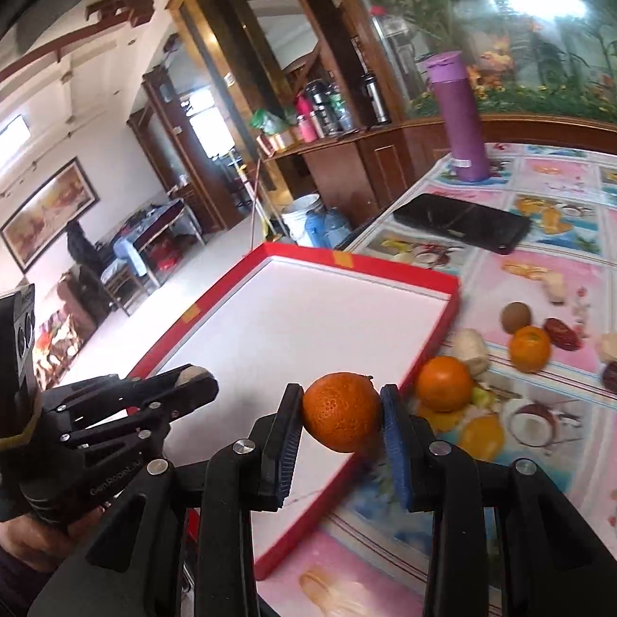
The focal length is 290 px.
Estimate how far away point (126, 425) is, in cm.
11.2
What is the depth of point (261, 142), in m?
1.68
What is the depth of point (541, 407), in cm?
14.7
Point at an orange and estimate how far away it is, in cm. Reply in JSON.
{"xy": [341, 410], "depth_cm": 10.1}
